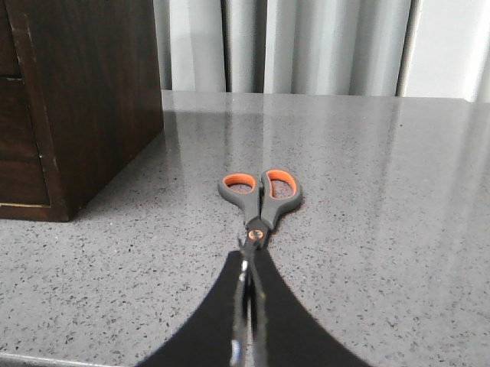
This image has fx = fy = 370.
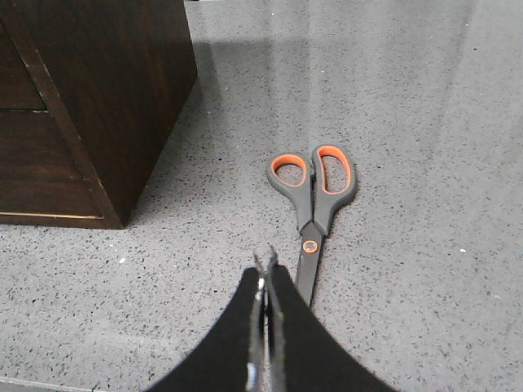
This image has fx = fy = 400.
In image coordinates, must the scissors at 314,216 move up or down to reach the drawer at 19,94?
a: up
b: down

a

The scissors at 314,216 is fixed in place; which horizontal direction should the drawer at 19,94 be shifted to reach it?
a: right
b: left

a

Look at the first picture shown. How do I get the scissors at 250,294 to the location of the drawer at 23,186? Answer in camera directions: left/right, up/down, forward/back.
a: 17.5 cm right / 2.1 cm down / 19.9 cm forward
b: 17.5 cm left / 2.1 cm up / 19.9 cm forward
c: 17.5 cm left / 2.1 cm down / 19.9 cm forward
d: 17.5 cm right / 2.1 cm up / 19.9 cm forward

b

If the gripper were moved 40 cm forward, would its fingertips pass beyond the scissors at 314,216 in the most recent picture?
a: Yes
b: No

a

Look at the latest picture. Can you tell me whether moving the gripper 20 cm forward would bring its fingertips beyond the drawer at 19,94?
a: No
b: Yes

b

